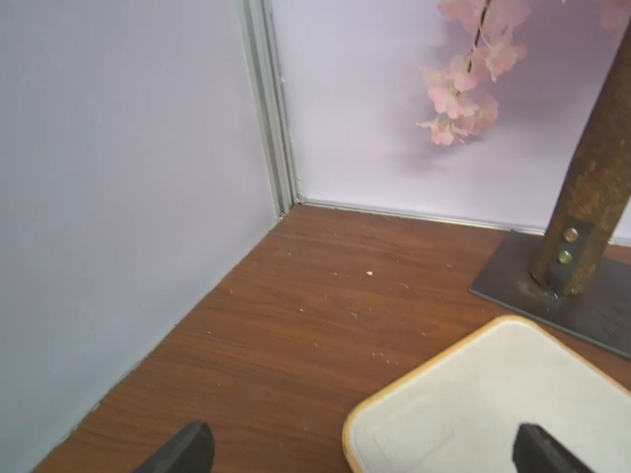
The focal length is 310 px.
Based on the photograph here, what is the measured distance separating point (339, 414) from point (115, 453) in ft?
0.500

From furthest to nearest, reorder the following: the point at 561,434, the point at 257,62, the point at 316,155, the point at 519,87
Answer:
the point at 316,155 → the point at 257,62 → the point at 519,87 → the point at 561,434

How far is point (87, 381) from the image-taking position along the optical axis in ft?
0.988

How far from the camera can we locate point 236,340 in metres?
0.295

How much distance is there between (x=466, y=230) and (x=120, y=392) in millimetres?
390

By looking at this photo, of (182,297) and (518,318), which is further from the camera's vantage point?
(182,297)

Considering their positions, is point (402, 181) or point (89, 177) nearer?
point (89, 177)

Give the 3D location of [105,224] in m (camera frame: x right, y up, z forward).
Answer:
(-0.178, 0.009, 0.302)

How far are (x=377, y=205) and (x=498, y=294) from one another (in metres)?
0.249

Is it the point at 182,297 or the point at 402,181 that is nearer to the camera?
the point at 182,297

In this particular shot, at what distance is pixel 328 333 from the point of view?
283 millimetres

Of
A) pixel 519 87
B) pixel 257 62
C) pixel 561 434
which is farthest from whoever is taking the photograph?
pixel 257 62

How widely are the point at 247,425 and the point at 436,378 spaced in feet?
0.466

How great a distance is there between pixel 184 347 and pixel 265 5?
38.8 cm

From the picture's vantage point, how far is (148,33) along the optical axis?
1.046 feet

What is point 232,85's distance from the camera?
16.29 inches

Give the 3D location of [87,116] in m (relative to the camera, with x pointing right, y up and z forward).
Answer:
(-0.177, 0.089, 0.282)

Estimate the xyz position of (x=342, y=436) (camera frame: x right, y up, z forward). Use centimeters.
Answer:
(1.9, -12.7, 20.7)

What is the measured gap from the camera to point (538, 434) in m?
0.074

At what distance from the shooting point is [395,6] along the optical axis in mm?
363

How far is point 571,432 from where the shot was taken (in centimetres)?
18.0

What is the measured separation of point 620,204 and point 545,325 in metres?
0.112

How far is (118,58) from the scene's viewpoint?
29.8 cm
